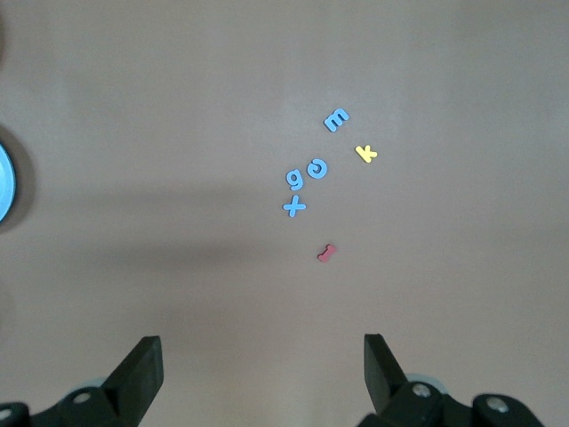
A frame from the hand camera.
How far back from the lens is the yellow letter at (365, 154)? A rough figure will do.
around 57 cm
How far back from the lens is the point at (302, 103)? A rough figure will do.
around 56 cm
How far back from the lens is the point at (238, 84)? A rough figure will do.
around 55 cm
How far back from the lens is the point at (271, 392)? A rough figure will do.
around 65 cm
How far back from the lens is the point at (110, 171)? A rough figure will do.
around 56 cm
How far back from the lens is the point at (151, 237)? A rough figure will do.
around 58 cm
